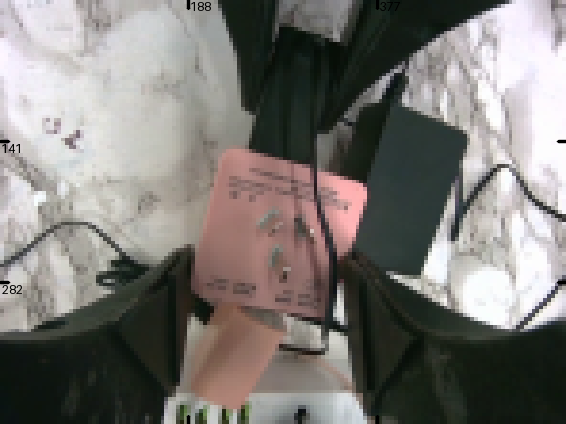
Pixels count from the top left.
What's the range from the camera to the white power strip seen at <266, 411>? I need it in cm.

About 18.4 cm.

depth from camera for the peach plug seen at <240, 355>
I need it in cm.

About 14.9 cm.

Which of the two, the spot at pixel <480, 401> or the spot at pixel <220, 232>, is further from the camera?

The spot at pixel <220, 232>.

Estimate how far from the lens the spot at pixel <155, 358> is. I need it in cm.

About 9.7 cm.

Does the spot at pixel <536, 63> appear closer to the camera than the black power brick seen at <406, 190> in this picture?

No.

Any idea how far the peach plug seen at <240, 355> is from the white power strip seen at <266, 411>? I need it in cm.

About 5.8 cm.

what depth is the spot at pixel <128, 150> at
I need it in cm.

About 17.8 cm.

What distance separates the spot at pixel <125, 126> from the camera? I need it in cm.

About 17.6 cm.

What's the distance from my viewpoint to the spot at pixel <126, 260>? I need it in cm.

About 18.5 cm.

